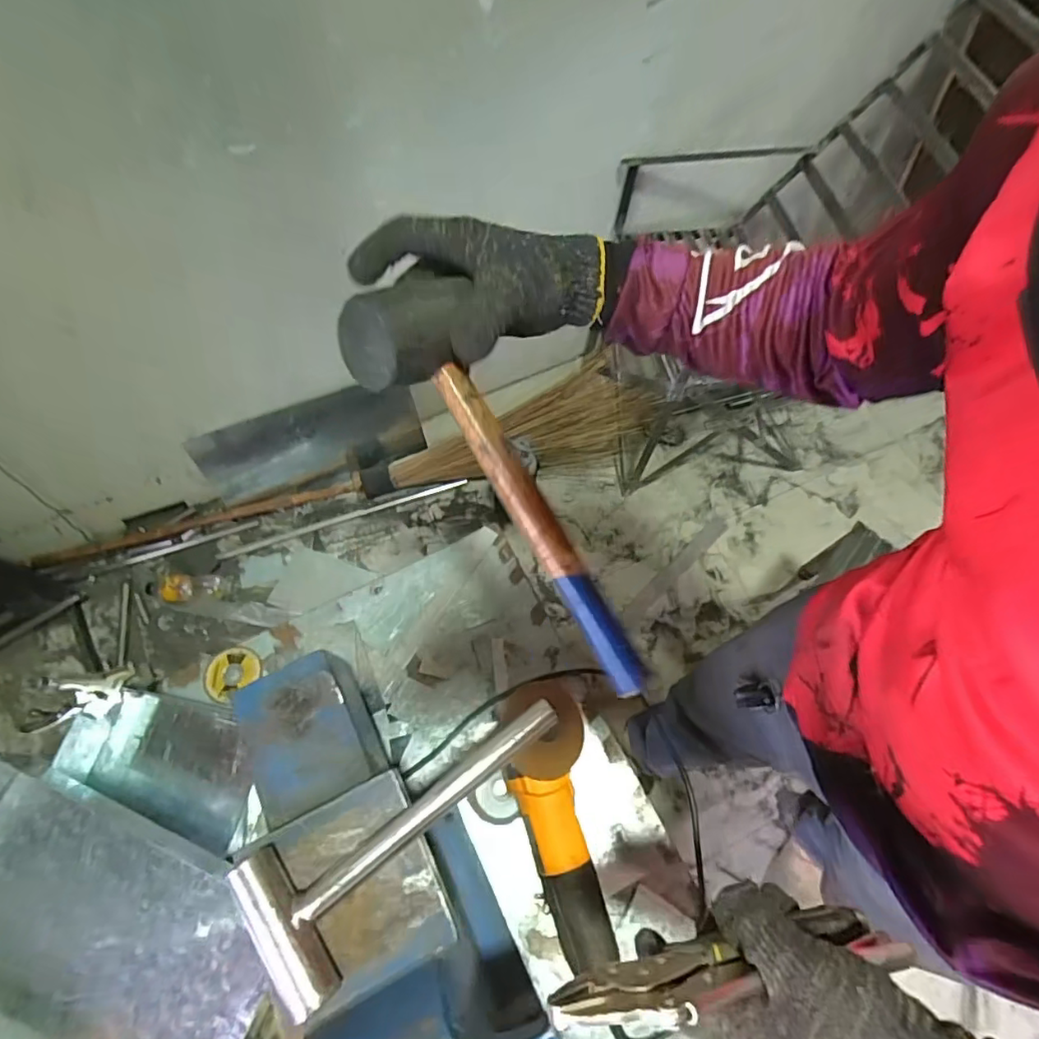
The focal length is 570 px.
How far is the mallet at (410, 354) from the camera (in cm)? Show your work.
Edges: (428, 272), (620, 696)
True span across the view ~ 31.2 cm
Span in pixels = sqrt((620 - 428)**2 + (696 - 272)**2) = 465 px
Distance = focal length * true span / span in pixels = 570 * 31.2 / 465 = 38.2 cm
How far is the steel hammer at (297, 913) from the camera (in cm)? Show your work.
Edges: (546, 700), (288, 1017)
True span across the view ~ 35.3 cm
Span in pixels = sqrt((546 - 288)**2 + (1017 - 700)**2) = 409 px
Distance = focal length * true span / span in pixels = 570 * 35.3 / 409 = 49.2 cm
